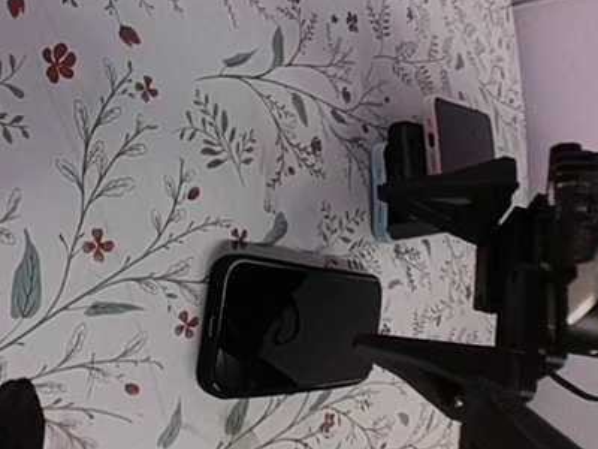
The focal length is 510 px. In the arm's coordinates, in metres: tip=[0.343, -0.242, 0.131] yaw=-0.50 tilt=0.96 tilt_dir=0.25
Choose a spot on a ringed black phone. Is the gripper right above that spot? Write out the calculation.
Ringed black phone: at (283, 321)
Spot straight below the gripper: (18, 320)
Gap right in the image ≈ 0.146 m
Gap up in the image ≈ -0.013 m
Image right, in the arm's axes = (cos(yaw), sin(yaw)) = (cos(-0.50), sin(-0.50)) = (0.878, -0.479)
Image up, in the arm's axes = (-sin(yaw), cos(yaw)) = (0.479, 0.878)
Move = gap right × image right + gap up × image up = 0.146 × (0.878, -0.479) + (-0.013) × (0.479, 0.878) = (0.122, -0.081) m
New position = tip + move = (0.343, -0.242) + (0.122, -0.081) = (0.465, -0.323) m
Length of the move = √(0.122² + (-0.081)²) = 0.146 m
Lined up (within 0.02 m)? 0.146 ≥ 0.02, so no
